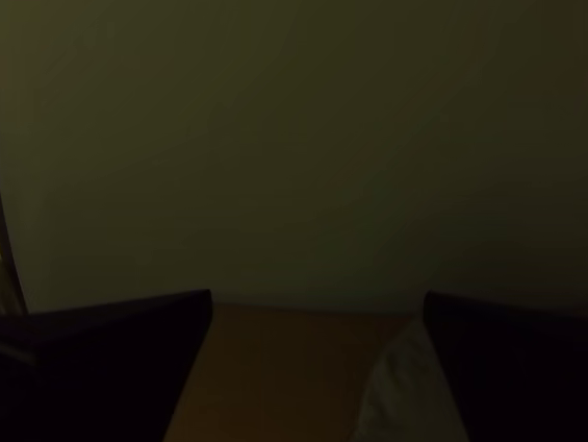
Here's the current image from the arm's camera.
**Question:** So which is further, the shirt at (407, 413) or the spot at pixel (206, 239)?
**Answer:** the spot at pixel (206, 239)

